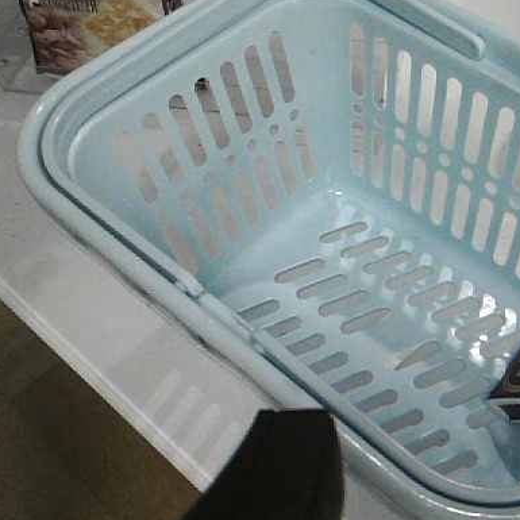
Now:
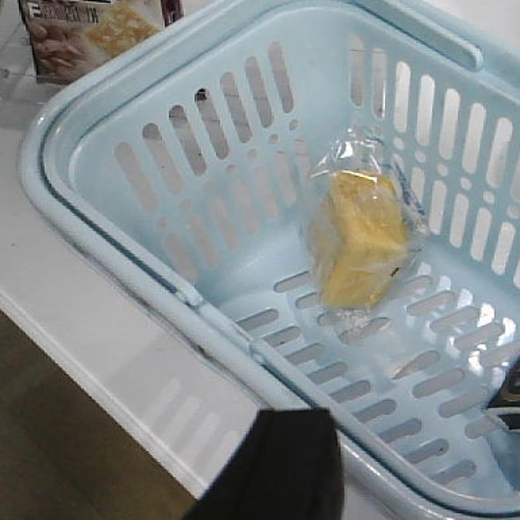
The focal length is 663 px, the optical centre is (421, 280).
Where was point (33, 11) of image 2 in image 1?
[32, 1]
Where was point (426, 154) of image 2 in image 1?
[427, 144]
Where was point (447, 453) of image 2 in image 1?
[448, 443]
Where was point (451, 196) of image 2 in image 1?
[453, 186]
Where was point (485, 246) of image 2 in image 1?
[487, 237]
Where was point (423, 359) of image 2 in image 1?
[424, 350]
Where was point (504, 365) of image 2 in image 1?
[506, 356]
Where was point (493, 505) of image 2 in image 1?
[494, 495]
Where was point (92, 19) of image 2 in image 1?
[91, 9]
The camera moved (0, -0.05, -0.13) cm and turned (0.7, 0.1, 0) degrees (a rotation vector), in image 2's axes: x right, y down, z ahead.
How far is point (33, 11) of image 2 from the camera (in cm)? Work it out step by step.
Same point in image 1: (32, 1)
Lens distortion: small
Corrected for the turn = (32, 1) rotated by (-0.7, -0.1, 0) degrees = (32, 10)
Shift in x = 32 − 33 = -1 px, too small to triangulate
Depth by eye ≈ 53.9 cm
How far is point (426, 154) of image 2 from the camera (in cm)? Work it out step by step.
Same point in image 1: (427, 144)
Lens distortion: small
Corrected for the turn = (427, 144) rotated by (-0.7, -0.1, 0) degrees = (426, 152)
Shift in y = 152 − 154 = -2 px, too small to triangulate
Depth by eye ≈ 44.3 cm
